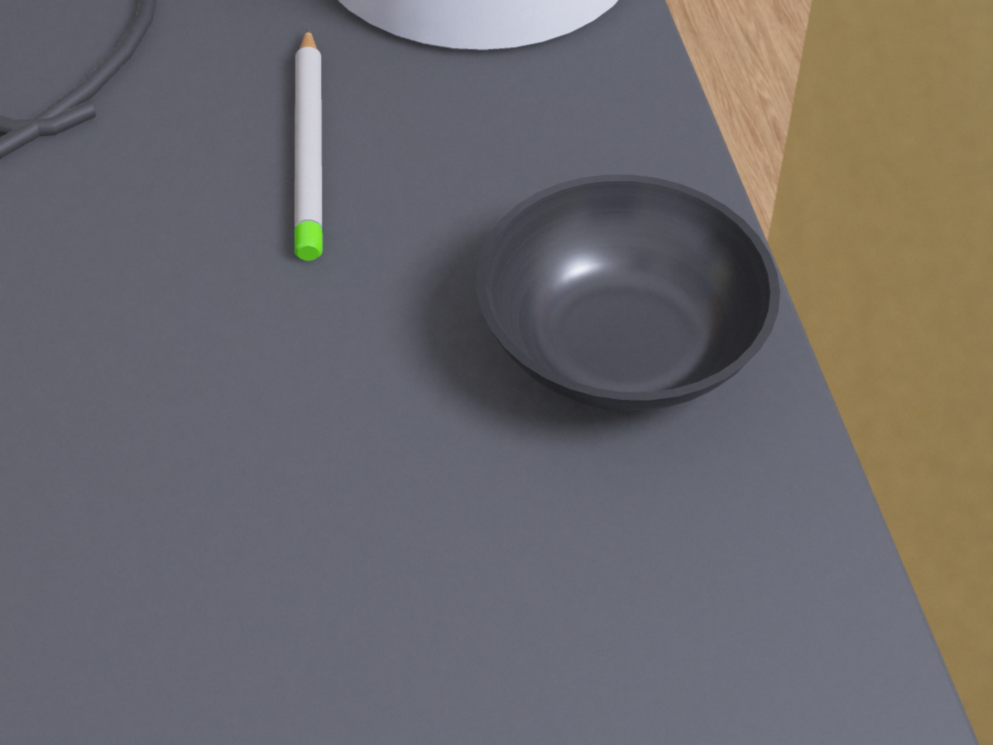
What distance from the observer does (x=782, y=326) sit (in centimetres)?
66.0

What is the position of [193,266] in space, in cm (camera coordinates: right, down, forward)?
(-9.8, -3.5, 67.0)

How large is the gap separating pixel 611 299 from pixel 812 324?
73.9cm

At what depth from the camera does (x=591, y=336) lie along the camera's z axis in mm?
650

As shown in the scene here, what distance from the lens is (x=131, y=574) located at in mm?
593

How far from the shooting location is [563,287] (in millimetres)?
661

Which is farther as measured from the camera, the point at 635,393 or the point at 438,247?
the point at 438,247

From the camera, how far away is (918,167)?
115.1 centimetres

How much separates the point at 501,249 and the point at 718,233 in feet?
0.230

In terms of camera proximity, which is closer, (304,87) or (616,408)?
(616,408)

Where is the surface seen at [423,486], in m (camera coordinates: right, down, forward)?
(-0.022, 0.034, 0.616)

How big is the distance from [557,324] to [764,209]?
1.326 m

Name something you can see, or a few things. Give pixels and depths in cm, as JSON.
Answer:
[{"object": "pen", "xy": [308, 151], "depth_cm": 69.2}]

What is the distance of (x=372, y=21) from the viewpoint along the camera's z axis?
0.741m

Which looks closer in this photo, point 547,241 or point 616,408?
point 616,408

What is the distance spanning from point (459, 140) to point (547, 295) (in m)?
0.082

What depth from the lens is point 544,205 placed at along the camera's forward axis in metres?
0.655

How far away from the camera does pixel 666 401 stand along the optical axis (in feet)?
1.989
